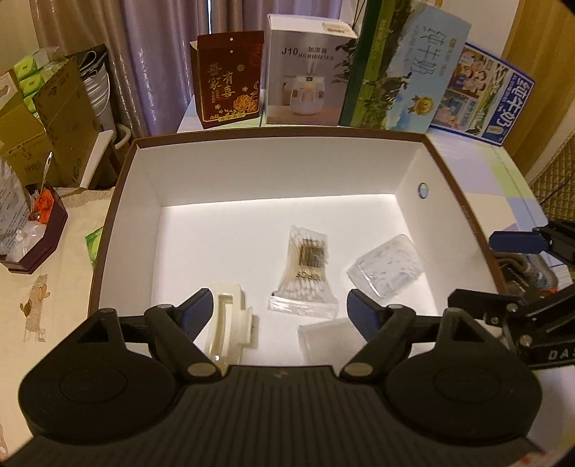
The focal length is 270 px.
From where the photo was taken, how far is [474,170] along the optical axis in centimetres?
44.2

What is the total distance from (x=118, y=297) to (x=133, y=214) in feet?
0.294

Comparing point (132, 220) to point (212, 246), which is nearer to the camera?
point (132, 220)

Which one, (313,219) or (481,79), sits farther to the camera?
(481,79)

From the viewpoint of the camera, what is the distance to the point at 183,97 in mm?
1288

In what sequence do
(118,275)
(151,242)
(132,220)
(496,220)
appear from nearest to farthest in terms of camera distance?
(118,275), (132,220), (151,242), (496,220)

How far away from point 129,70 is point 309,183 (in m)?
1.291

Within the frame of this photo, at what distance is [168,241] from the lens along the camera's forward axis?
30.8cm

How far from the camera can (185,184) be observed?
1.003 feet

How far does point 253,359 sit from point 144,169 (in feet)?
0.770

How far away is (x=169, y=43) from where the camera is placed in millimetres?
1012

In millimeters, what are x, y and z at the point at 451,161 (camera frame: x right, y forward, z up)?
(342, 447, 132)

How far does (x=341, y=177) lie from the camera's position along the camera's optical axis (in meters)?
0.331

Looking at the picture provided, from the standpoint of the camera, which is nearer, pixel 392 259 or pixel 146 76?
pixel 392 259

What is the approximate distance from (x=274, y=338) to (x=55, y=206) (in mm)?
769

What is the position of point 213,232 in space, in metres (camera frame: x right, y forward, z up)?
(-0.083, 0.320, -0.006)

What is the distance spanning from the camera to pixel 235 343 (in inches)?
8.99

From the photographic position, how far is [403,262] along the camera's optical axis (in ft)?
0.947

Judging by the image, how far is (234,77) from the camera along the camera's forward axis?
0.376 m

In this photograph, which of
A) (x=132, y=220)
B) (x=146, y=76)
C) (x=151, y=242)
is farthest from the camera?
(x=146, y=76)

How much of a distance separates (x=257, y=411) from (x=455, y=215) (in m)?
0.282

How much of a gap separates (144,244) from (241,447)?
268 millimetres

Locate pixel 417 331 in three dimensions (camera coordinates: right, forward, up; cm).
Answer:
(4.8, 8.1, -3.7)
